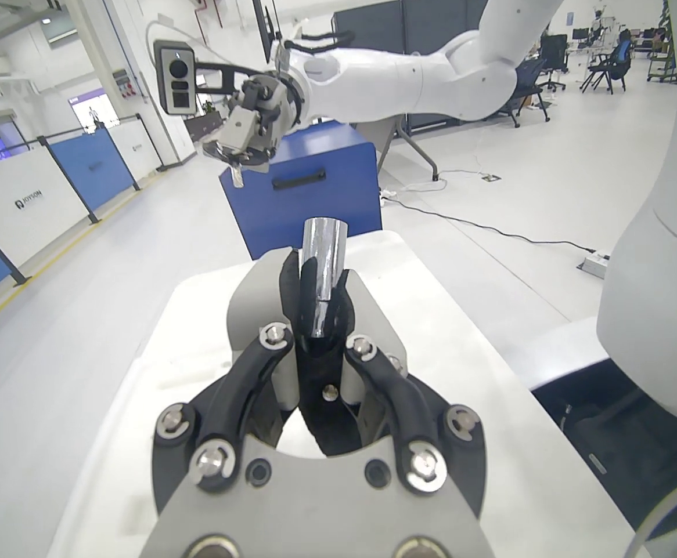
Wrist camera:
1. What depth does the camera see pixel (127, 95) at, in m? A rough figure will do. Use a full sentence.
The distance between the lens and pixel (127, 95) is 4.53m.
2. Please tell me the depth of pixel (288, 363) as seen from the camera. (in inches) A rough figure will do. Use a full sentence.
Measured from the camera, pixel (288, 363) is 3in away.
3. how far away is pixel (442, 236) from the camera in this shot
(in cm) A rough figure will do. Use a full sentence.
Relative to the camera, pixel (442, 236) sits at a depth of 183cm.
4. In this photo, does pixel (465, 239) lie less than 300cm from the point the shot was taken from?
Yes.
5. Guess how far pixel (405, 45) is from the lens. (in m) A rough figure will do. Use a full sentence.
Along the camera's viewing axis, pixel (405, 45) is 3.47m out.
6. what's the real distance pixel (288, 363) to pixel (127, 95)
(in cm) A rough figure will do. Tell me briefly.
Straight-line distance, pixel (288, 363) to pixel (127, 95): 671cm.
